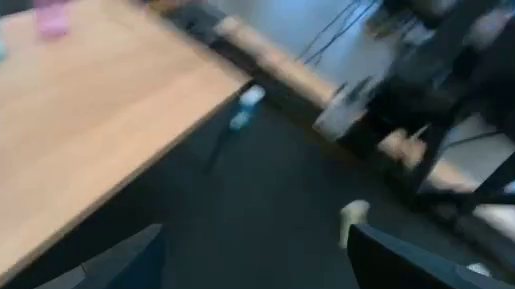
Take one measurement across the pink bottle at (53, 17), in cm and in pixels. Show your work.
Actual size ~ 2.8 cm
Opposite edges: (37, 19), (67, 16)
Size in the image = sqrt((67 - 37)**2 + (19 - 16)**2) = 30 px
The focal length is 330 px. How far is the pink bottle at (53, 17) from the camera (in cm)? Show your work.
Depth = focal length * actual size / size in the image = 330 * 2.8 / 30 = 30.8 cm
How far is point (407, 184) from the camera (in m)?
0.543
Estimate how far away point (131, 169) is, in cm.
23.7
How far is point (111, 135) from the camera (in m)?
0.249
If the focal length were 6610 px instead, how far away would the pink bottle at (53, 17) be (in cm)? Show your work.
Depth = focal length * actual size / size in the image = 6610 * 2.8 / 30 = 616.9 cm
